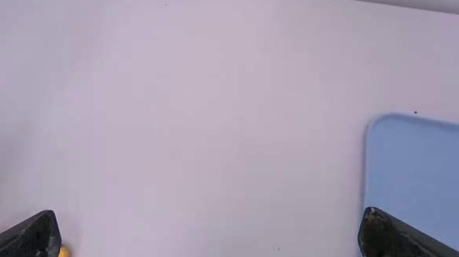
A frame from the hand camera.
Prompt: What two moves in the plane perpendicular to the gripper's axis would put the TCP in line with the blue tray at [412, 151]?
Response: right: 235 mm, then down: 121 mm

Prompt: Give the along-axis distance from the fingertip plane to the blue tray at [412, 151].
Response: around 230 mm

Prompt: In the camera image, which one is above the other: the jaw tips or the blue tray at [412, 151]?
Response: the blue tray at [412, 151]

